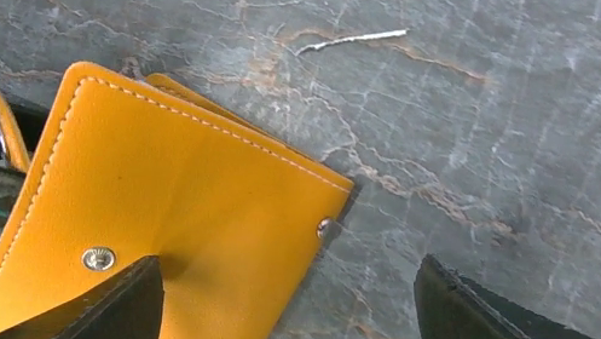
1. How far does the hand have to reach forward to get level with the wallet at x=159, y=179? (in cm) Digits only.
1.0
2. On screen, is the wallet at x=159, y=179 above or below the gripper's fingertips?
above
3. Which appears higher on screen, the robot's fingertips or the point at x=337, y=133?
the point at x=337, y=133
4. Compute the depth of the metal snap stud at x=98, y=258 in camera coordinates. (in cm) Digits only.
14.2
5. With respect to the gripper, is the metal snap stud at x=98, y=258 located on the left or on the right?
left
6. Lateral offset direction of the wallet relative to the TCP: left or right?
left
